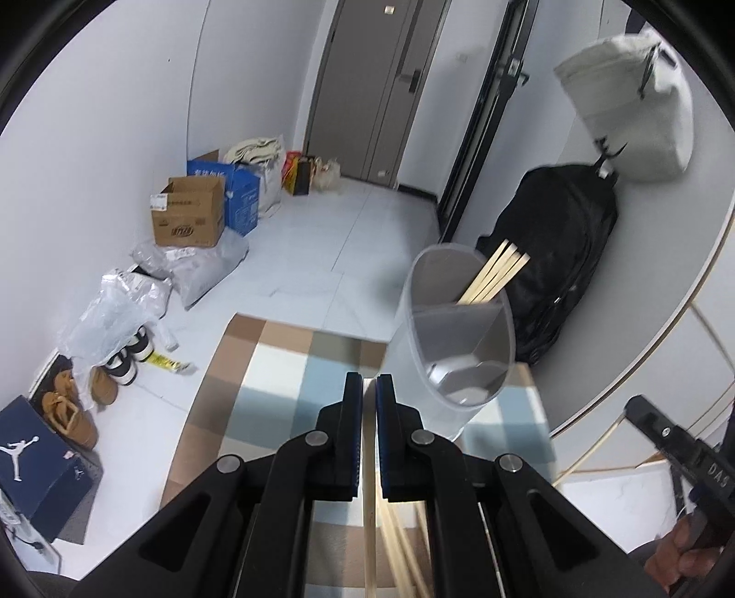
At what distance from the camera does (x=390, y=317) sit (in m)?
1.066

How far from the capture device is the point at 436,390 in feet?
0.646

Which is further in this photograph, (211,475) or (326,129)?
(326,129)

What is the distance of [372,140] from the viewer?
2037mm

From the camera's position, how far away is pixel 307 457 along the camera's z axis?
0.220 ft

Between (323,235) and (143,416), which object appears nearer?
(143,416)

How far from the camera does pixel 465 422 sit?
23.2cm

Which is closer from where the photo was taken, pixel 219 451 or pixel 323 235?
pixel 219 451

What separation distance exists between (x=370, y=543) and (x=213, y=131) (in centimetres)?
150.8

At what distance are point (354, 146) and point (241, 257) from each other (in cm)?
161.7

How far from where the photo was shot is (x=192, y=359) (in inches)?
28.26

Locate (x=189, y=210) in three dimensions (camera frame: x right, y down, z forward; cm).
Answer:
(-61.1, -35.5, 79.1)

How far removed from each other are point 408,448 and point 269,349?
0.927ft

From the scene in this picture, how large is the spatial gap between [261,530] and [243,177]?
133.1 centimetres

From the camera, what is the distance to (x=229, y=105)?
3.288ft

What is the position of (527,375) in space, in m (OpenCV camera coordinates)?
(0.251, 0.096, 0.387)

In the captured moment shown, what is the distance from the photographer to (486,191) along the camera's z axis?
1.065 metres

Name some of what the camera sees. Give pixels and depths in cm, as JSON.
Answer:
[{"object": "checked tablecloth", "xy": [275, 376], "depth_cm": 29.8}, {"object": "black backpack", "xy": [560, 257], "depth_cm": 34.5}, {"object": "wooden chopstick", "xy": [370, 528], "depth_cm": 10.5}, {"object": "pale grey divided utensil holder", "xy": [453, 349], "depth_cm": 26.0}]
